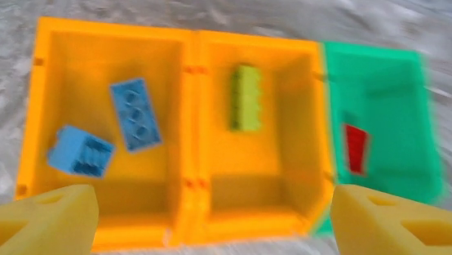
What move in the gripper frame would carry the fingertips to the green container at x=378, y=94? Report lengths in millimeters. It's 192 mm to the right, 100 mm down and 261 mm forward.
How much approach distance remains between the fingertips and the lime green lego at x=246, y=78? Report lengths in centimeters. 22.1 cm along the approach axis.
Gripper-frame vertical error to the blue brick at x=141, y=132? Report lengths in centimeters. For the arm to point straight at the blue brick at x=141, y=132, its up/down shift in the gripper's own frame is 9.6 cm down.
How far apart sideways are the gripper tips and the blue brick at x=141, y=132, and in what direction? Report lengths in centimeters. Should be 6.5 cm to the left.
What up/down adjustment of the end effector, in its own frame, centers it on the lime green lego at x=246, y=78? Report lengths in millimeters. Move 62 mm down.
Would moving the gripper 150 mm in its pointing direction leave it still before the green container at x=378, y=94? yes
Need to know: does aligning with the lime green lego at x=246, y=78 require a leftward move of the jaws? no
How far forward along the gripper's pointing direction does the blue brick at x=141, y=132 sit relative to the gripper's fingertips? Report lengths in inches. Roughly 6.9 in ahead of the tips.
